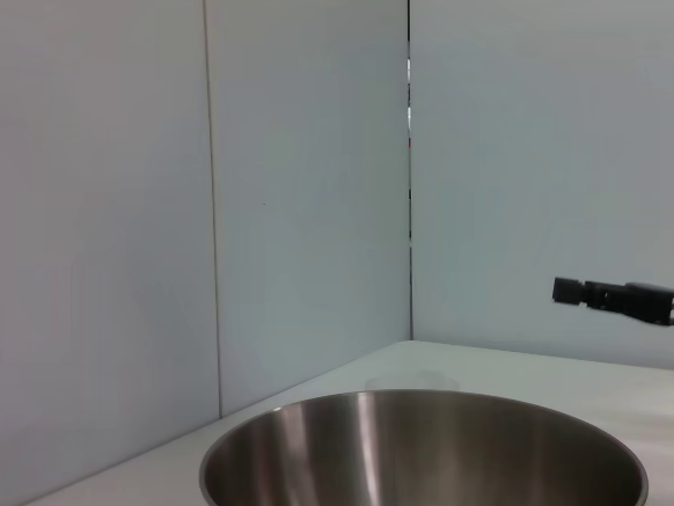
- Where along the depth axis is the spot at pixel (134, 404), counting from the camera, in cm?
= 59.6
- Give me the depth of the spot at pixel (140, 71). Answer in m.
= 0.590
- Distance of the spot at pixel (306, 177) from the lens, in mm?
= 789
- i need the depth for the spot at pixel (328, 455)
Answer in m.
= 0.456
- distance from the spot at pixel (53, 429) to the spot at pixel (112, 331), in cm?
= 8.5
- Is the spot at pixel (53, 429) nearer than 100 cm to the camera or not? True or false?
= true
